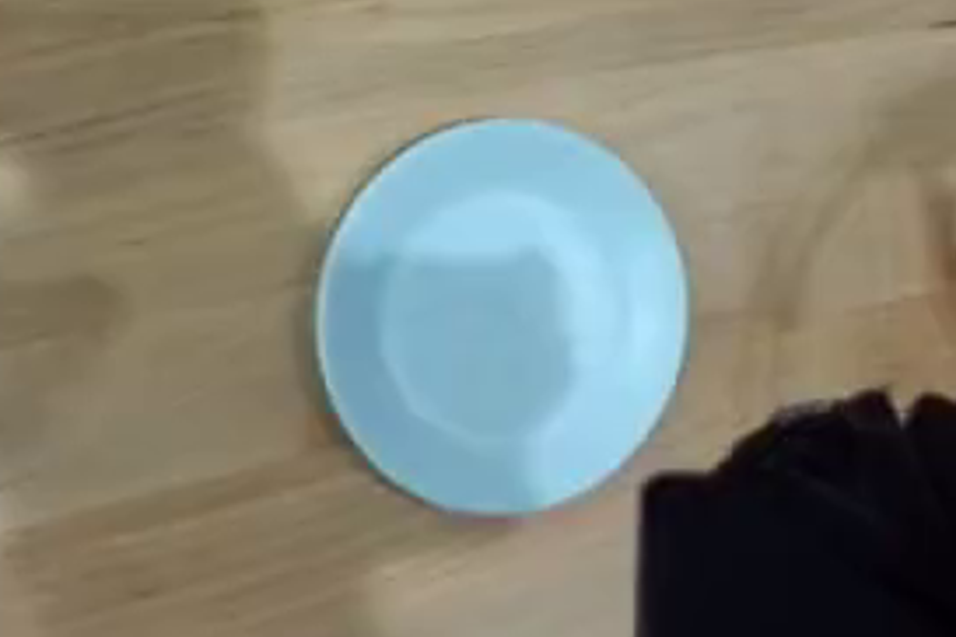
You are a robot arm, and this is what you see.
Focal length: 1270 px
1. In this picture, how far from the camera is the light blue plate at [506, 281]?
I'd say 37.2 centimetres.
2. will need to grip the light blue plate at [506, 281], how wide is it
My estimate is 11.4 centimetres.
